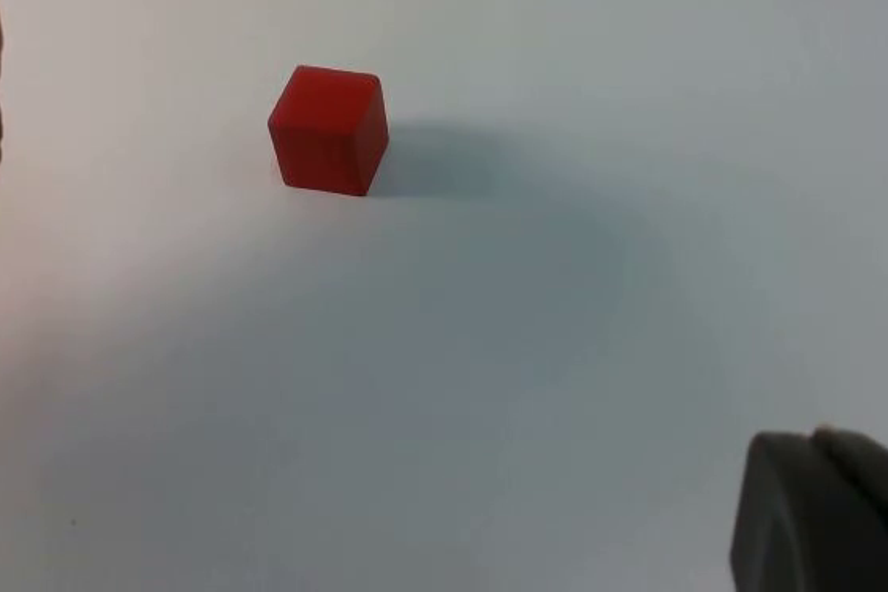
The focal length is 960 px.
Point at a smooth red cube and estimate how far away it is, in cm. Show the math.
Position in the image: (326, 121)
Edges: (320, 189), (337, 69)
Size in pixels = √((337 - 320)² + (189 - 69)²) = 121 px
True size ≈ 6.6 cm
Depth = focal length × true size / size in pixels = 960 × 6.6 / 121 = 52.4 cm
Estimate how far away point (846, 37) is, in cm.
59.9
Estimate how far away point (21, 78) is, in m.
0.623
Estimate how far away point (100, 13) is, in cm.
66.4
